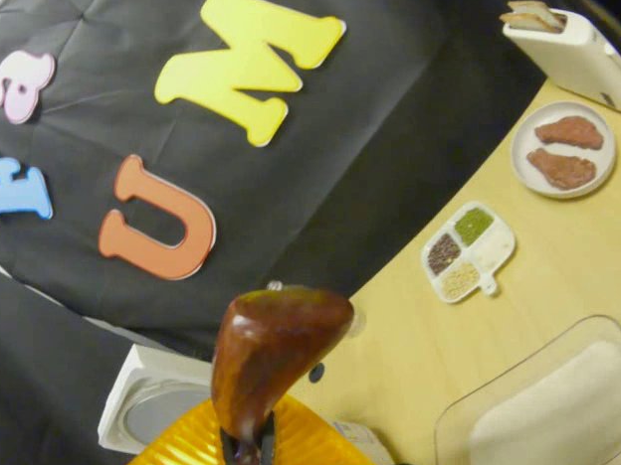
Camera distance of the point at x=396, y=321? 57.2 cm
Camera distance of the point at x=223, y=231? 74.0 cm
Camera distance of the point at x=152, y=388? 28.6 cm
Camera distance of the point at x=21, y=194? 63.3 cm
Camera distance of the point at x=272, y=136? 64.6 cm
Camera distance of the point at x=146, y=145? 64.7 cm
